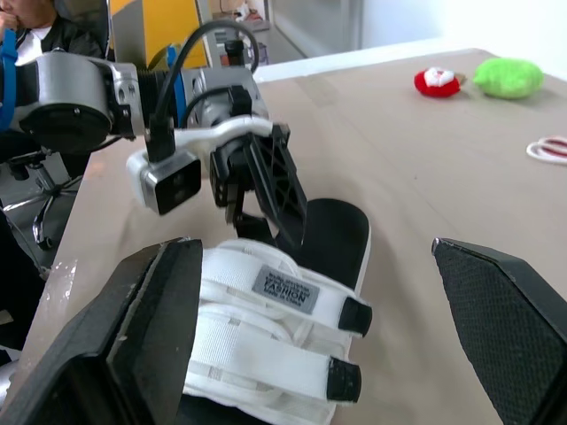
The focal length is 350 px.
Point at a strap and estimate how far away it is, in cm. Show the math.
Location: (231, 347)
Opposite edges: (269, 385), (283, 342)
Size in pixels = sqrt((283 - 269)**2 + (385 - 342)**2) = 45 px
Actual size ~ 2.3 cm
Depth = focal length * actual size / size in pixels = 350 * 2.3 / 45 = 17.9 cm
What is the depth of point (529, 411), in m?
0.06
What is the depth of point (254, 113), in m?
0.28
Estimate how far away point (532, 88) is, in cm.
52.4
